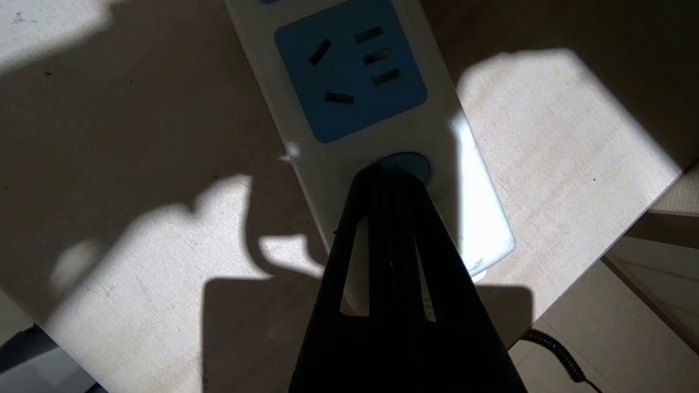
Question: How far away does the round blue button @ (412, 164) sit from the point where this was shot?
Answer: Roughly 126 mm

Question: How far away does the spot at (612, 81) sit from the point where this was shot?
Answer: Roughly 196 mm

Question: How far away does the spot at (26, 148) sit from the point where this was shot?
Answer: Roughly 159 mm

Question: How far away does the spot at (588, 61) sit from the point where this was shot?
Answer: Roughly 194 mm

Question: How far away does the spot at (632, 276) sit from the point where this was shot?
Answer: Roughly 971 mm

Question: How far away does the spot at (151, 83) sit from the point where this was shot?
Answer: Roughly 164 mm

